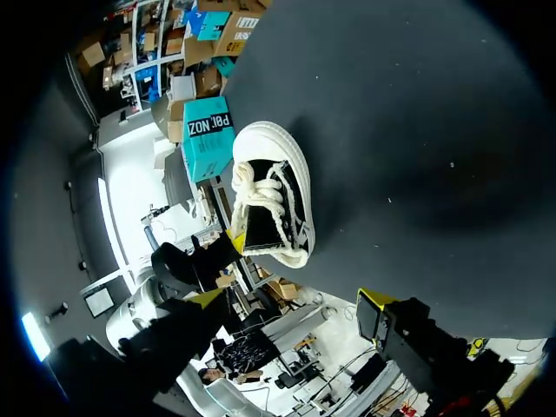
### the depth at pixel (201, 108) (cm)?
Somewhere near 45.4 centimetres.

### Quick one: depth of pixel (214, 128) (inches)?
It's roughly 19.0 inches from the lens.

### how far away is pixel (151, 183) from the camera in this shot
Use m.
Roughly 2.527 metres.

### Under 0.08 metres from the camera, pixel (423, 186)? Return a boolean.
false

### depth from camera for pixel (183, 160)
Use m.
It's roughly 2.598 metres from the lens.

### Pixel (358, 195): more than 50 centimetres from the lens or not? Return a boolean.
false

